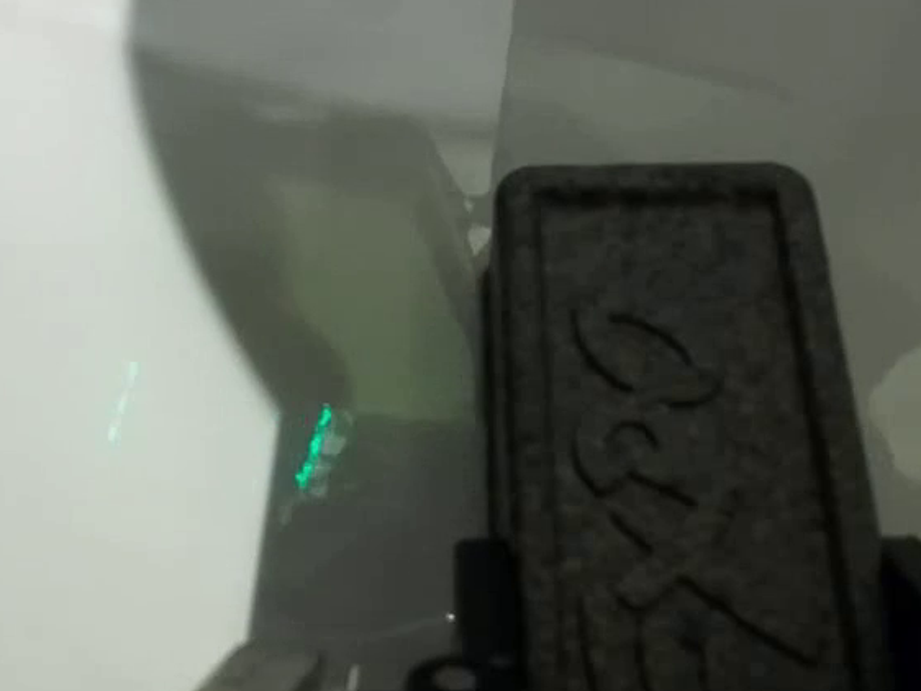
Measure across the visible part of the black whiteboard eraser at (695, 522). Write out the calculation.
Actual size ~ 4.7 cm
Opposite edges: (515, 556), (868, 490)
Size in pixels = sqrt((868 - 515)**2 + (556 - 490)**2) = 359 px
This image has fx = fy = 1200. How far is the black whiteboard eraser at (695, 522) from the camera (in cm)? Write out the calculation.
Distance from the camera = focal length * actual size / size in pixels = 1200 * 4.7 / 359 = 15.7 cm
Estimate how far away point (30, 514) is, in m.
0.188
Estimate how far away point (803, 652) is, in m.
0.148
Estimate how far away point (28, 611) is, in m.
0.182
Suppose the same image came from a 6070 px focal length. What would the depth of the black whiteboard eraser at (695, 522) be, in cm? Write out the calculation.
Distance from the camera = focal length * actual size / size in pixels = 6070 * 4.7 / 359 = 79.5 cm
